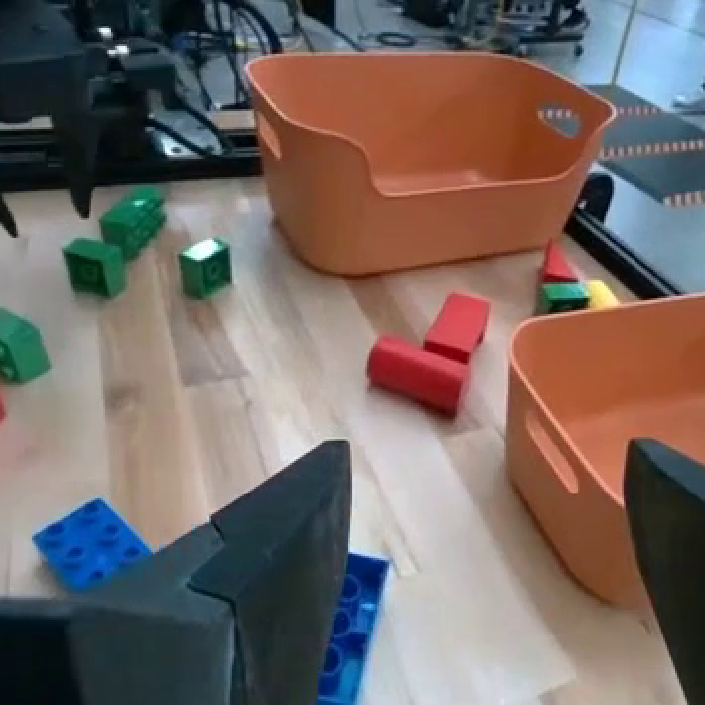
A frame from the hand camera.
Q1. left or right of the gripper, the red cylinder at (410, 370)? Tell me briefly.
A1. Left!

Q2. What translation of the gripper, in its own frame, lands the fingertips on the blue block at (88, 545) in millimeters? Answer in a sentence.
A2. The blue block at (88, 545) is 155 mm to the left, 116 mm down and 135 mm forward.

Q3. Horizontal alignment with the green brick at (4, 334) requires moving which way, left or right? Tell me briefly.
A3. Left for the green brick at (4, 334).

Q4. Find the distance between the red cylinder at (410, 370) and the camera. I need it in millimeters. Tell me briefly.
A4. Roughly 391 mm.

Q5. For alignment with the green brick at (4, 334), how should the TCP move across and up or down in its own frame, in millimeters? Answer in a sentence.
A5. The sideways and vertical offset from the gripper's axis to the green brick at (4, 334) is 244 mm to the left and 56 mm down.

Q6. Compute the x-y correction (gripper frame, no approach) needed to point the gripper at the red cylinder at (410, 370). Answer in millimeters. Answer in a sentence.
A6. Aligning the claw with the red cylinder at (410, 370) in the end effector's frame takes 18 mm to the left and 87 mm down.

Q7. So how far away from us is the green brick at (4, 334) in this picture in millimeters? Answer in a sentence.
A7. The green brick at (4, 334) sits about 357 mm away.

